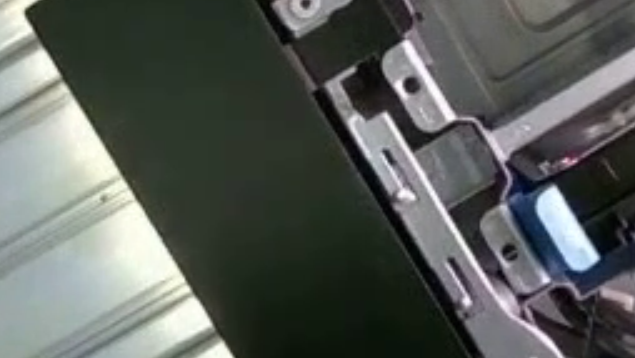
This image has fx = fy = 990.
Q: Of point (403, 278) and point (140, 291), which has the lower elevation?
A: Point (140, 291)
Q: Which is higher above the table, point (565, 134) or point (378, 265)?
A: Point (378, 265)
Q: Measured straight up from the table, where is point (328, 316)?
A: Approximately 17.4 centimetres
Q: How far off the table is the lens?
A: Approximately 34.5 centimetres
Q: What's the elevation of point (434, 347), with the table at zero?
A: Approximately 17.4 centimetres
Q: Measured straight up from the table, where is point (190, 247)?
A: Approximately 17.4 centimetres
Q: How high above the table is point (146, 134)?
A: Approximately 17.4 centimetres
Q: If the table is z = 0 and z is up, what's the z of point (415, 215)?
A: Approximately 16.9 centimetres
